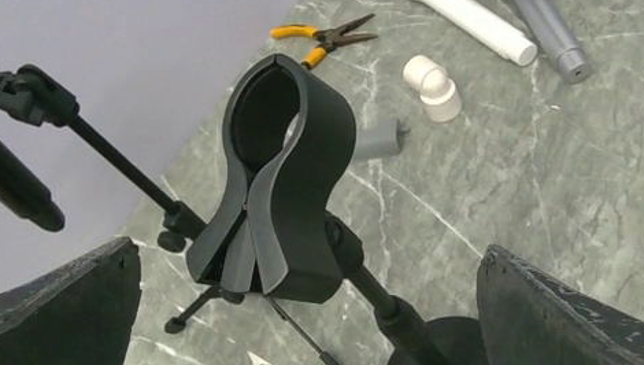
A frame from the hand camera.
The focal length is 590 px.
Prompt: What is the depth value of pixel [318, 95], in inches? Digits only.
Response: 9.5

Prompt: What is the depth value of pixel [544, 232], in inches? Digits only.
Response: 19.4

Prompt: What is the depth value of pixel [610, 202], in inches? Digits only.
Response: 19.0

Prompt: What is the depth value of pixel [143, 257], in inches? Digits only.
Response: 26.9

